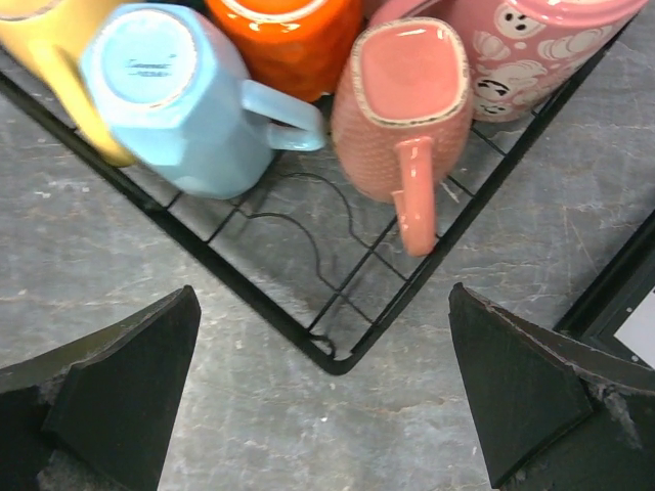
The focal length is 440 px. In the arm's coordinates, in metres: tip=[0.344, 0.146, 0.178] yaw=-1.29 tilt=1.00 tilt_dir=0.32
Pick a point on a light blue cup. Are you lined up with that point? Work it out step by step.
Light blue cup: at (186, 112)
Where the gripper would land if it went straight down: (336, 296)
Error right in the picture ~ -0.061 m
Error up in the picture ~ 0.080 m
Picture right, in the arm's axes = (cos(yaw), sin(yaw)) = (cos(-1.29), sin(-1.29)) = (0.277, -0.961)
Picture up, in the arm's axes = (-sin(yaw), cos(yaw)) = (0.961, 0.277)
Move = error right * picture right + error up * picture up = -0.061 * (0.277, -0.961) + 0.080 * (0.961, 0.277) = (0.060, 0.081) m
Target = tip + move = (0.344, 0.146) + (0.060, 0.081) = (0.404, 0.227) m
Length of the move = sqrt(0.060**2 + 0.081**2) = 0.101 m
Lined up (within 0.02 m)? 0.101 >= 0.02, so no
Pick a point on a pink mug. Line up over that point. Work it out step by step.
Pink mug: at (403, 107)
Where the gripper would land if it went straight down: (336, 296)
Error right in the picture ~ 0.033 m
Error up in the picture ~ 0.082 m
Picture right, in the arm's axes = (cos(yaw), sin(yaw)) = (cos(-1.29), sin(-1.29)) = (0.277, -0.961)
Picture up, in the arm's axes = (-sin(yaw), cos(yaw)) = (0.961, 0.277)
Move = error right * picture right + error up * picture up = 0.033 * (0.277, -0.961) + 0.082 * (0.961, 0.277) = (0.088, -0.009) m
Target = tip + move = (0.344, 0.146) + (0.088, -0.009) = (0.432, 0.137) m
Length of the move = sqrt(0.088**2 + (-0.009)**2) = 0.088 m
Lined up before moving (within 0.02 m)? 0.088 >= 0.02, so no
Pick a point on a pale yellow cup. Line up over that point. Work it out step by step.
Pale yellow cup: at (44, 30)
Where the gripper would land if it went straight down: (336, 296)
Error right in the picture ~ -0.136 m
Error up in the picture ~ 0.127 m
Picture right, in the arm's axes = (cos(yaw), sin(yaw)) = (cos(-1.29), sin(-1.29)) = (0.277, -0.961)
Picture up, in the arm's axes = (-sin(yaw), cos(yaw)) = (0.961, 0.277)
Move = error right * picture right + error up * picture up = -0.136 * (0.277, -0.961) + 0.127 * (0.961, 0.277) = (0.084, 0.166) m
Target = tip + move = (0.344, 0.146) + (0.084, 0.166) = (0.428, 0.312) m
Length of the move = sqrt(0.084**2 + 0.166**2) = 0.186 m
Lined up before moving (within 0.02 m)? 0.186 >= 0.02, so no
